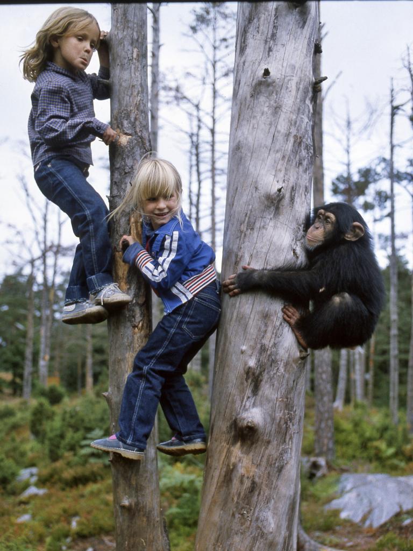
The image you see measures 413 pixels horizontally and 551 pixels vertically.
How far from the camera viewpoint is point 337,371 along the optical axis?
33.8 meters

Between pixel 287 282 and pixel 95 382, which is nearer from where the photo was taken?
pixel 287 282

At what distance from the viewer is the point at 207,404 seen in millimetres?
13359

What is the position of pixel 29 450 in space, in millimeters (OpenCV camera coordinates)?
(-4407, 4340, 12117)

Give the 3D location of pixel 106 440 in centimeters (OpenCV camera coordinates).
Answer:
(-60, 99, 293)

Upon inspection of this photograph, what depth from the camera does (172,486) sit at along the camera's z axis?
25.4ft

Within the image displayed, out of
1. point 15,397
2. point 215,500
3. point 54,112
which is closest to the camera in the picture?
point 215,500

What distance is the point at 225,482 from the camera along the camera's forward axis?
263 cm

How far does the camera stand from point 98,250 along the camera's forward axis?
3.18 metres

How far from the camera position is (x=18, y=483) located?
971 cm

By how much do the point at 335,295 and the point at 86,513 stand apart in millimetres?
6122

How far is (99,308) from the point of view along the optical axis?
10.1 feet

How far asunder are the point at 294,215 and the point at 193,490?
565 cm

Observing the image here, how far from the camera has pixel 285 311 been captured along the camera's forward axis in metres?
2.81

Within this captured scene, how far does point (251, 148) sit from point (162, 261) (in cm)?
86

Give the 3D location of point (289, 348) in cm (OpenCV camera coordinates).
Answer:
(47, 42, 276)

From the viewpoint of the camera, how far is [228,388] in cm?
276

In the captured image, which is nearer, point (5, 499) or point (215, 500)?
point (215, 500)

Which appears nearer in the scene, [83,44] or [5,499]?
[83,44]

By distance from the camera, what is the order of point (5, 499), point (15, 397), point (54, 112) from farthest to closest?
point (15, 397)
point (5, 499)
point (54, 112)

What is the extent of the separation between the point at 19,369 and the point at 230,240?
35.3 metres

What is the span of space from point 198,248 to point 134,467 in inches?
57.4

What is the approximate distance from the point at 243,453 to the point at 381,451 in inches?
389
